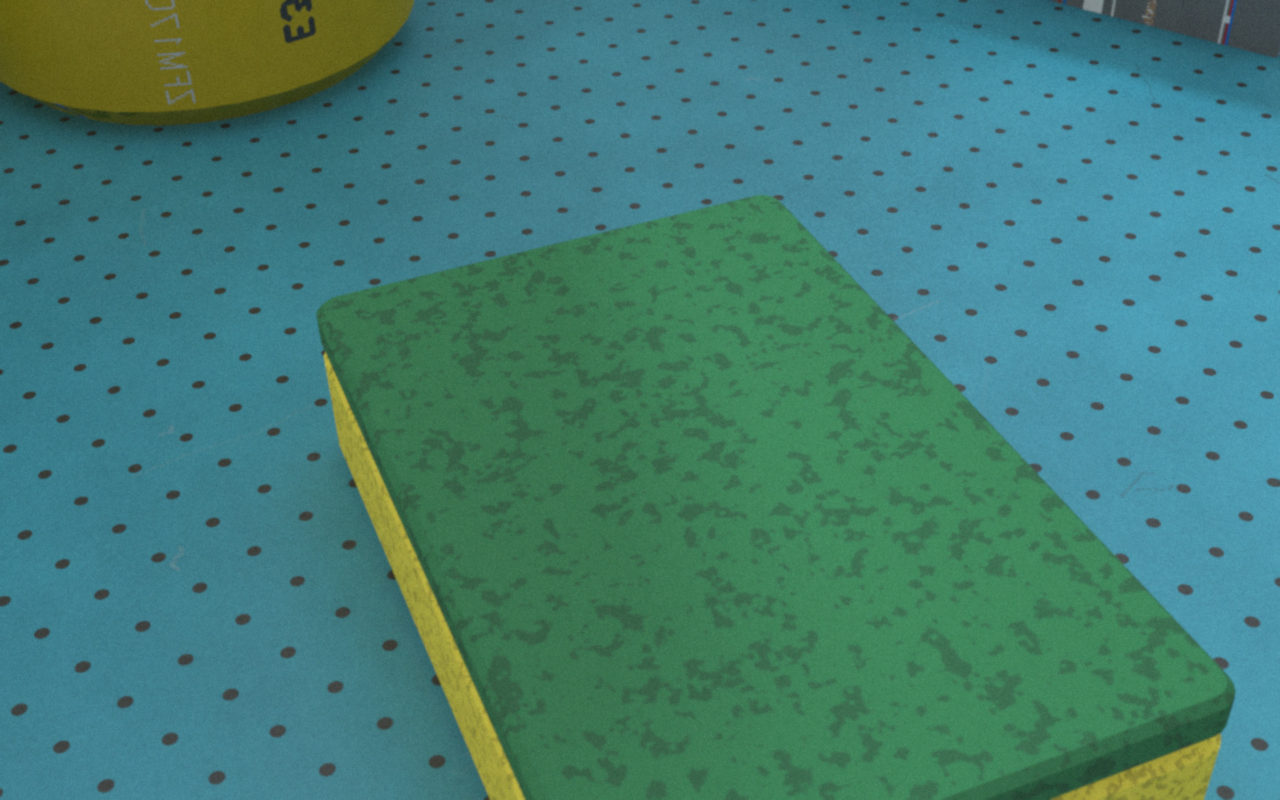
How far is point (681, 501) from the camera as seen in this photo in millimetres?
182

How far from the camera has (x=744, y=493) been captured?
18.3 cm

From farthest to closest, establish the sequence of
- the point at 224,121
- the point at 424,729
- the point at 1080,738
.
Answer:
the point at 224,121
the point at 424,729
the point at 1080,738

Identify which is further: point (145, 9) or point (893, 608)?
point (145, 9)

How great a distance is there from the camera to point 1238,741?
185 mm

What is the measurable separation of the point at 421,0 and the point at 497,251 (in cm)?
10.3

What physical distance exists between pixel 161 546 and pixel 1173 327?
152 millimetres

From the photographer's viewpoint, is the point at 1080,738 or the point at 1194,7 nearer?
the point at 1080,738

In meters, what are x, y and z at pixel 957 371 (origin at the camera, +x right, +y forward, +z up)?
(0.047, 0.241, 0.004)

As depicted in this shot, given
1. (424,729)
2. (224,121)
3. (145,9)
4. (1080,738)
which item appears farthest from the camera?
(224,121)

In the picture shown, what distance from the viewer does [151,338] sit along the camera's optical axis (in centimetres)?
25.2

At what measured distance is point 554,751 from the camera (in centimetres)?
15.5

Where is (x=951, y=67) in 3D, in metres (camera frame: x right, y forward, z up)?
(0.061, 0.318, 0.065)

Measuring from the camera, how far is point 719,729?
0.156 meters

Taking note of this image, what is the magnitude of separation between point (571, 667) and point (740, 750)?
2.0 cm

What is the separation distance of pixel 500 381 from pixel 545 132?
0.366 ft

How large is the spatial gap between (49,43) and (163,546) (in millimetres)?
123

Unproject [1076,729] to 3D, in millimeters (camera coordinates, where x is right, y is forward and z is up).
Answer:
(42, 155, -32)

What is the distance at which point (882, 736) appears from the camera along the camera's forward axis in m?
0.155

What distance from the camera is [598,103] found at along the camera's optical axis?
31.0 centimetres

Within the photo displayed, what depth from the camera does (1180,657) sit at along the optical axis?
0.162 m

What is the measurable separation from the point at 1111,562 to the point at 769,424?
4.3cm
